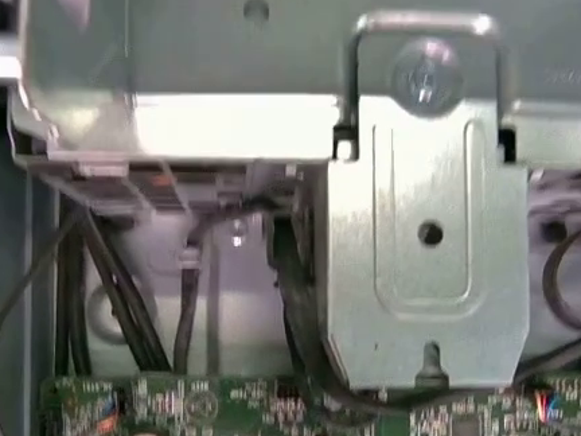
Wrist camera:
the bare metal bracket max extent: 8.5 centimetres
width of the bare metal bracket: 4.9 centimetres
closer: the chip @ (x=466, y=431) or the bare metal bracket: the bare metal bracket
